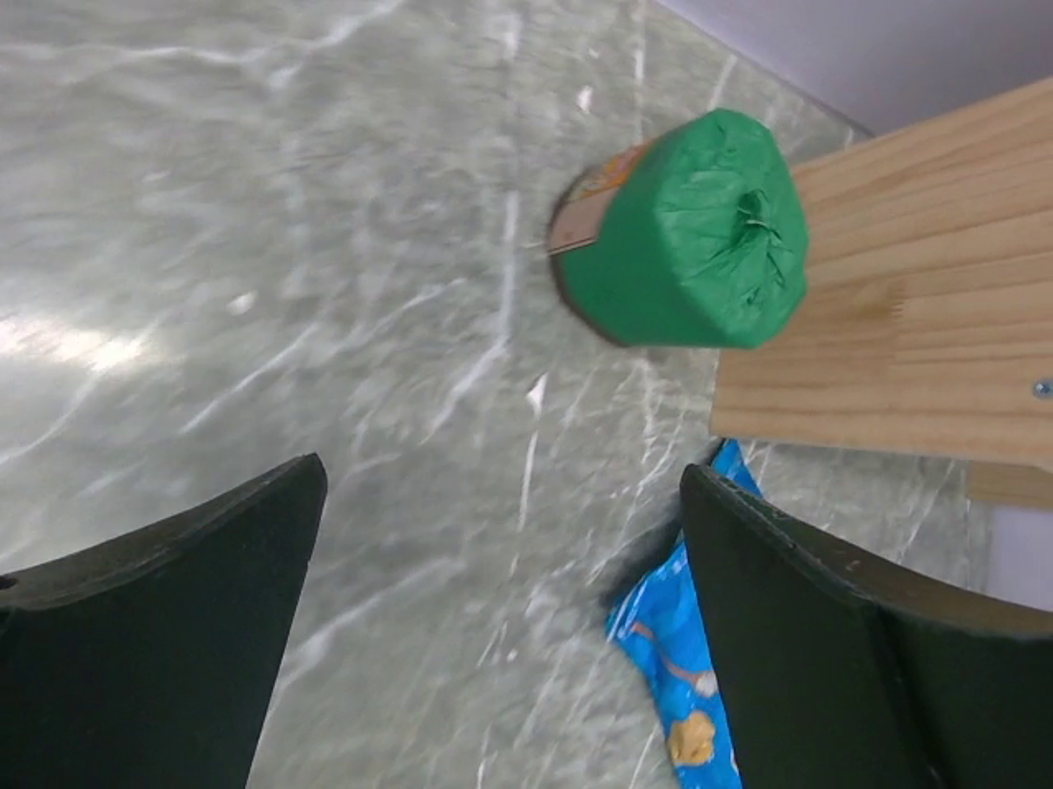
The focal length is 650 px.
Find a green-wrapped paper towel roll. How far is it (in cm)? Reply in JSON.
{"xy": [678, 242], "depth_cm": 31.1}
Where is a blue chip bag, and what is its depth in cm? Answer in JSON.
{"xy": [655, 623], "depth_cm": 41.2}
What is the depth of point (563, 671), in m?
0.42
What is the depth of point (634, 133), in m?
0.44
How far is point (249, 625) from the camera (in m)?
0.11
